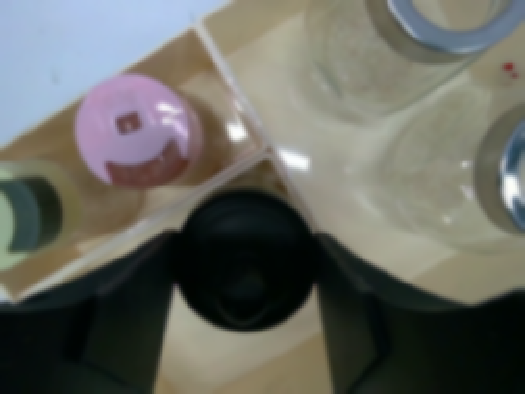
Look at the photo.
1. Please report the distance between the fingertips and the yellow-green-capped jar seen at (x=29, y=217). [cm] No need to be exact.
9 centimeters
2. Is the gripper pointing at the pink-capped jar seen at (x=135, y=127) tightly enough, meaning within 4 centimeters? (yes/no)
no
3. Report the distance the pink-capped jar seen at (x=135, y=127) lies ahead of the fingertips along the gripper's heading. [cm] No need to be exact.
2 centimeters
